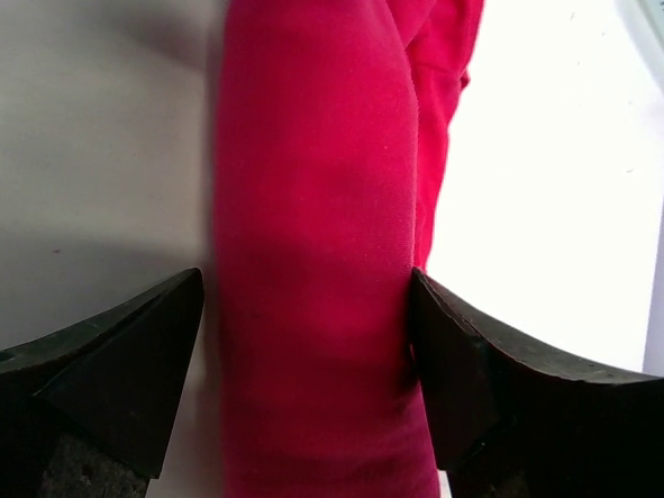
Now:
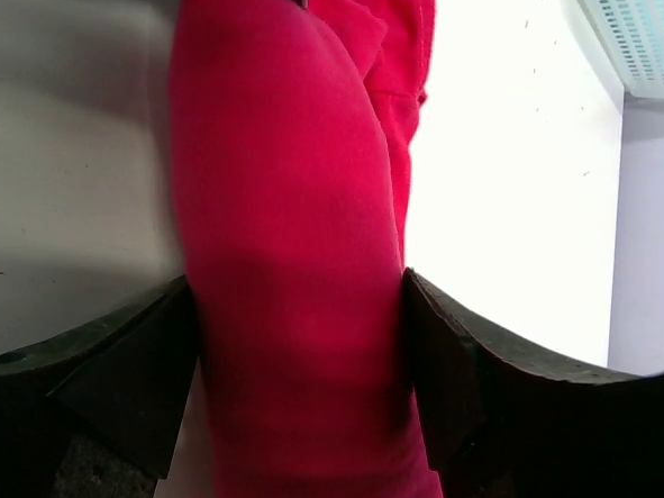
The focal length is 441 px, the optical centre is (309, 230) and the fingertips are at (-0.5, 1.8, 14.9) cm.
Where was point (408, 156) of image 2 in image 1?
[446, 135]
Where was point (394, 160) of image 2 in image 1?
[432, 137]
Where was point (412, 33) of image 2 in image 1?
[461, 11]
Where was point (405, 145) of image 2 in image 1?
[444, 123]
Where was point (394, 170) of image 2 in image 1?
[431, 148]
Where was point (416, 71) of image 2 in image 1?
[461, 49]
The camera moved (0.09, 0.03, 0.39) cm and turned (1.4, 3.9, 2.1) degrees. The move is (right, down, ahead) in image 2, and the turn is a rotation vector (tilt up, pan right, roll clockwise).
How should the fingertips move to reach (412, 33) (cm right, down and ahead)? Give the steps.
Match in image 1: (461, 11)
Lens distortion: small
With the camera's turn undone = (461, 11) rotated by (-1.4, -3.9, -2.1) degrees = (419, 24)
Shift in y = 24 - 33 = -9 px, too small to triangulate
Estimated depth ≈ 19.4 cm
Right of the camera ≈ 4.6 cm
Down from the camera ≈ -8.8 cm
Offset = (right, down, depth) - fingertips = (4.6, -8.8, 19.4) - (-0.5, 1.8, 14.9) = (5.1, -10.6, 4.5) cm
If I closed now, would that point be between the fingertips? no
